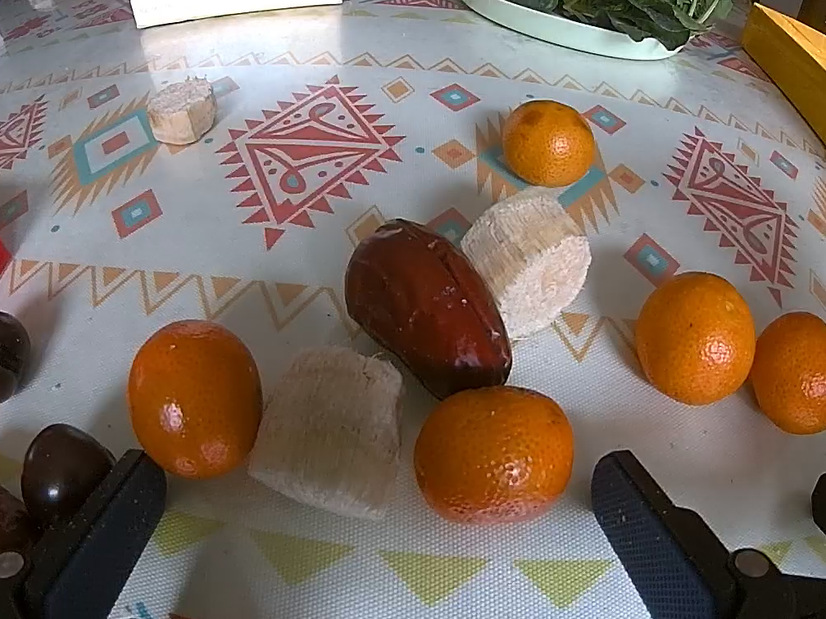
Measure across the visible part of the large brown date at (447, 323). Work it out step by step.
True size ~ 4.5 cm
Edge pixels: (359, 242), (507, 378)
Size in pixels = sqrt((507 - 359)**2 + (378 - 242)**2) = 201 px
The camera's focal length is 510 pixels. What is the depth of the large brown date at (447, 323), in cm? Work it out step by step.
Distance from the camera = focal length * true size / size in pixels = 510 * 4.5 / 201 = 11.4 cm
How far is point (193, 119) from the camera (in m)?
0.178
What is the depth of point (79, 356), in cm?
12.8
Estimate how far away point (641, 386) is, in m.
0.123
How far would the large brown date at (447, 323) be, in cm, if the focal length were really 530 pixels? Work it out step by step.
Distance from the camera = focal length * true size / size in pixels = 530 * 4.5 / 201 = 11.9 cm
